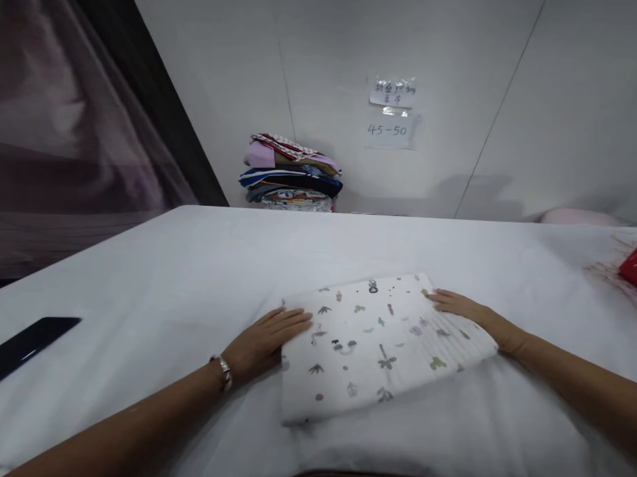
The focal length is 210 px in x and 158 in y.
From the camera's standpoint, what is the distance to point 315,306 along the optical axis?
16.27 inches

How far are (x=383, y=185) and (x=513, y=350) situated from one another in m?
1.213

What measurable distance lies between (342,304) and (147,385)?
317 millimetres

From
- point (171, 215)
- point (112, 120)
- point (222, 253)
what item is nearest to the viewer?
point (222, 253)

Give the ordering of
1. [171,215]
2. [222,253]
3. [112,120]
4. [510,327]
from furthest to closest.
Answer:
[112,120] → [171,215] → [222,253] → [510,327]

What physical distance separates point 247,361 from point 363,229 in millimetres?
548

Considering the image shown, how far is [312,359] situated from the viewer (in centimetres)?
32.1

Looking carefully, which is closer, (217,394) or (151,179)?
(217,394)

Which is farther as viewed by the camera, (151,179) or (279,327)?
(151,179)

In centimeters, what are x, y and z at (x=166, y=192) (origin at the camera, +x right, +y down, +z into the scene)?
(-94.8, -39.6, 158.1)

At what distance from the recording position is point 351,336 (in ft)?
1.140

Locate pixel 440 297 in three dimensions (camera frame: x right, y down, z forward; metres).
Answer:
(0.237, 0.152, 0.371)

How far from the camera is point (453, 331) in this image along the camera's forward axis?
0.291 metres

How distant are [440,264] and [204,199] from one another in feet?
6.113

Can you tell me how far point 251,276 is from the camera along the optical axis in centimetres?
54.8

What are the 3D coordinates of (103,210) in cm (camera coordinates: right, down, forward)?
(-113.5, -20.2, 139.4)

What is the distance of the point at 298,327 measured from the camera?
1.209 feet

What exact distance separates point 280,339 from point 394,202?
1297 mm

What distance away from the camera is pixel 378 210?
55.82 inches

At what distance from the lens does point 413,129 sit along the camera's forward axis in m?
1.013

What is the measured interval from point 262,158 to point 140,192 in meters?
0.930

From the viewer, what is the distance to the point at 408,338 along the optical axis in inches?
12.62

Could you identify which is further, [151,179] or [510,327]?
[151,179]
